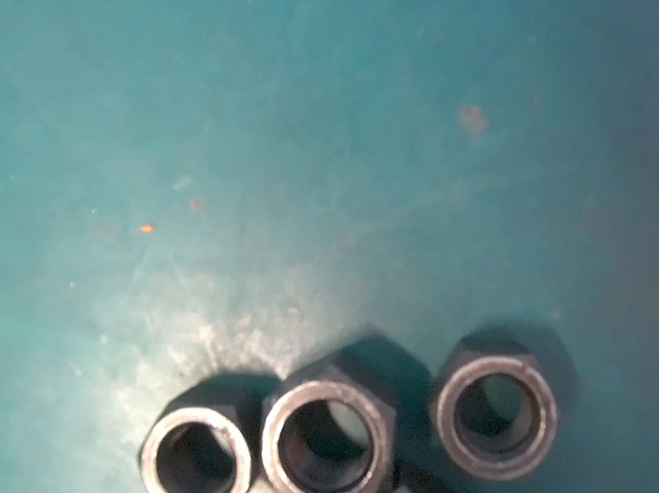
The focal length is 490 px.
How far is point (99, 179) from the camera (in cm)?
9.5
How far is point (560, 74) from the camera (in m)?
0.089
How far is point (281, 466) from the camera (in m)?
0.085
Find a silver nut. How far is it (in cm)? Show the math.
Location: (494, 411)
Opposite edges: (430, 409), (558, 409)
Apparent span = 558 − 430 = 128 px
Physical span ≈ 2.2 cm
Distance from the camera = focal length × physical span ÷ apparent span = 490 × 2.2 ÷ 128 = 8.4 cm
